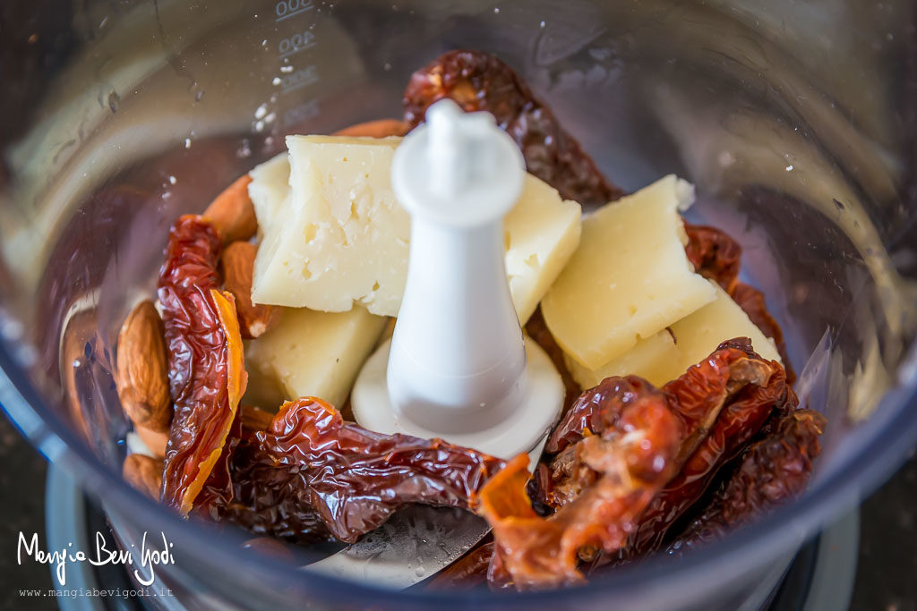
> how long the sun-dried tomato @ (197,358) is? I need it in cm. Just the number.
5.1
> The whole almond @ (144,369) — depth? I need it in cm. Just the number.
23.1
